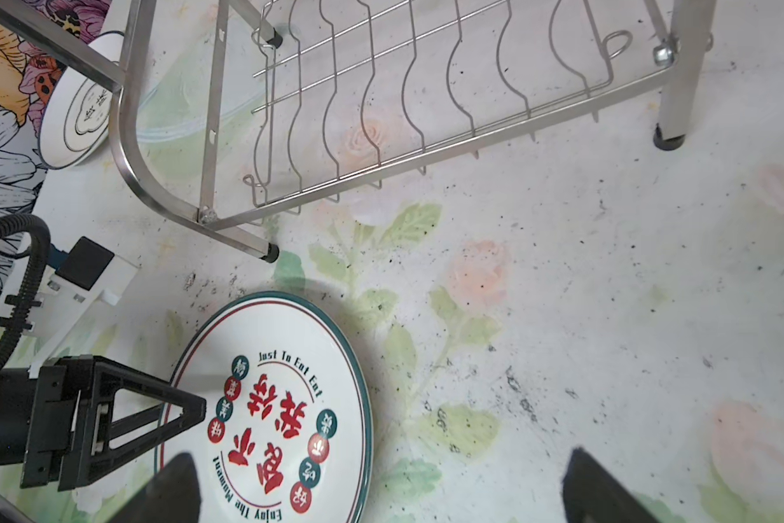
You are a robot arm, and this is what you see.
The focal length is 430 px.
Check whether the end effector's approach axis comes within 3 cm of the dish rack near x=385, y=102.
Yes
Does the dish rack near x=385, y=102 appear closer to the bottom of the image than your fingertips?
No
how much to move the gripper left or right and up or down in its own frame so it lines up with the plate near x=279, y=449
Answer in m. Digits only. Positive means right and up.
-0.077, -0.194
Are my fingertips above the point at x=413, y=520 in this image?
Yes
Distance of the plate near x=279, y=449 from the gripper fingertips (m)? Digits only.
0.259
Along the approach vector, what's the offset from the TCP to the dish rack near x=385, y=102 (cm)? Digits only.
30.7
